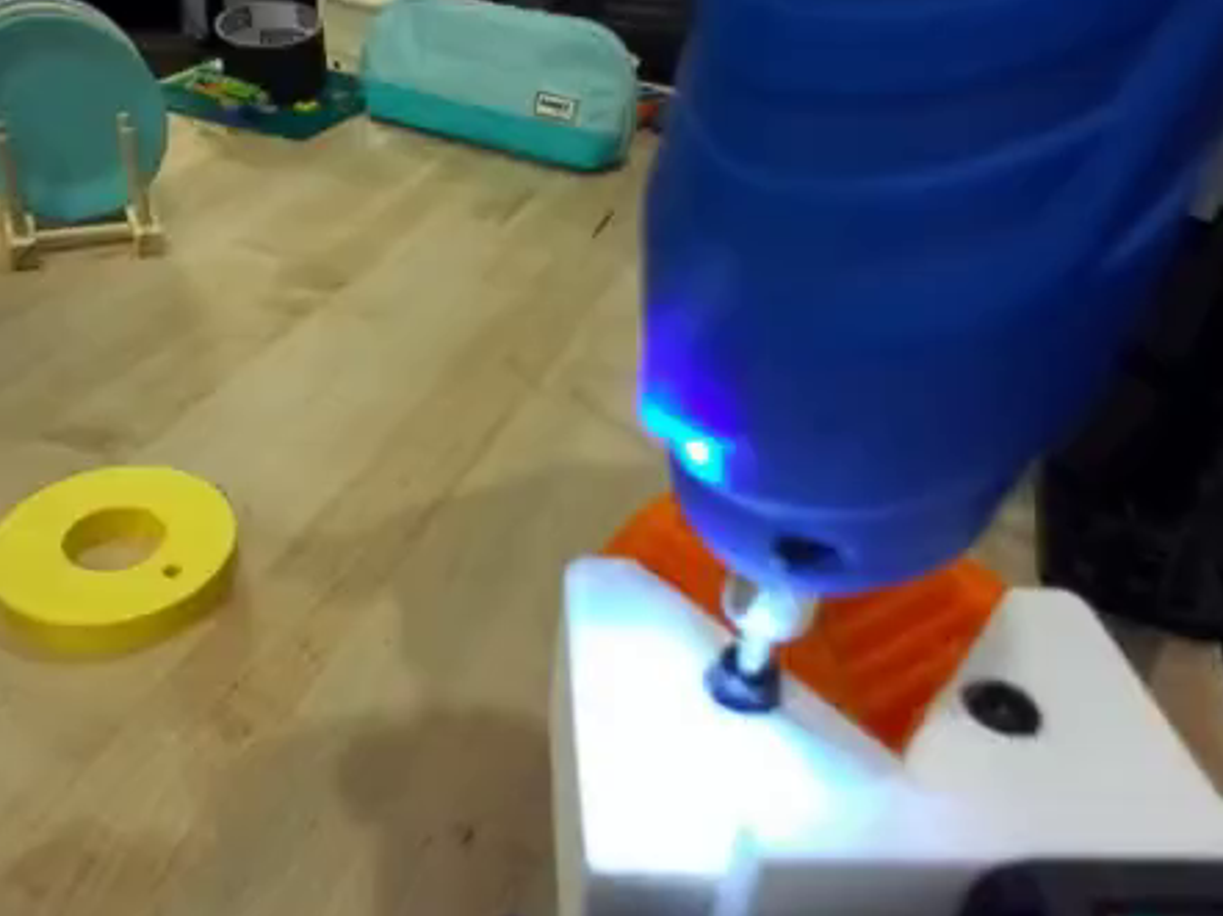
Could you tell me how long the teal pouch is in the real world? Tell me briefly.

It's about 8.8 in long.

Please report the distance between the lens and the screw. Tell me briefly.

It's 5.0 in away.

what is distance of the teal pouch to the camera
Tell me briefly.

That's 30.5 in.

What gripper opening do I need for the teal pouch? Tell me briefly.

Something like 4.0 in.

